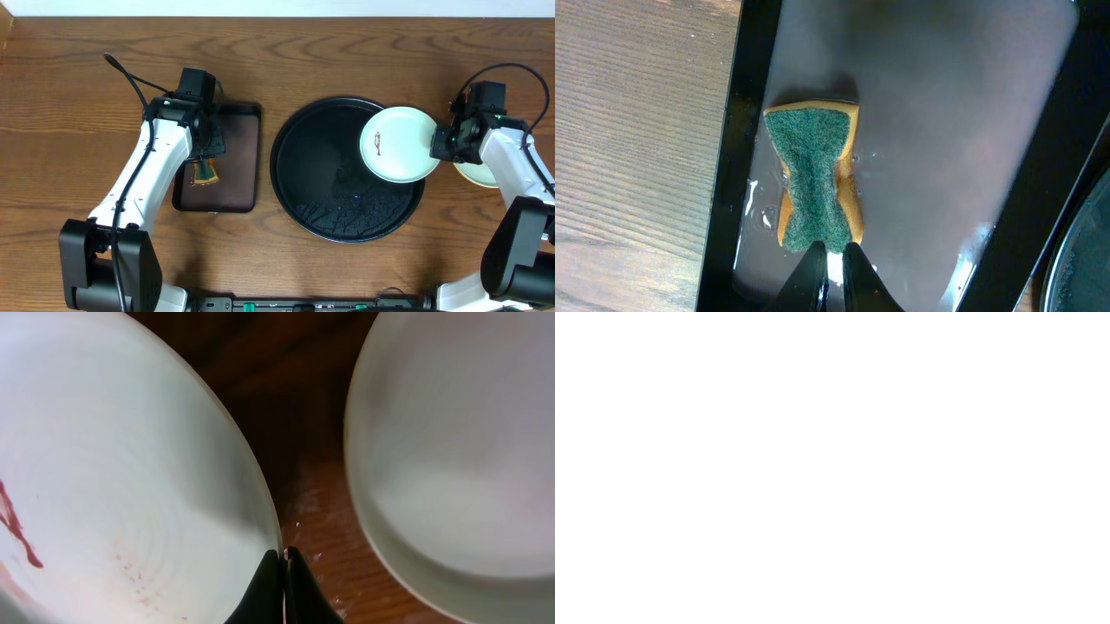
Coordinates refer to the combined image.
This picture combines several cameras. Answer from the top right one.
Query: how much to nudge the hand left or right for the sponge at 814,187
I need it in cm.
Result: left: 1.1
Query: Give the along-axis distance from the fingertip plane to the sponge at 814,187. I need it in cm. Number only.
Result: 6.6
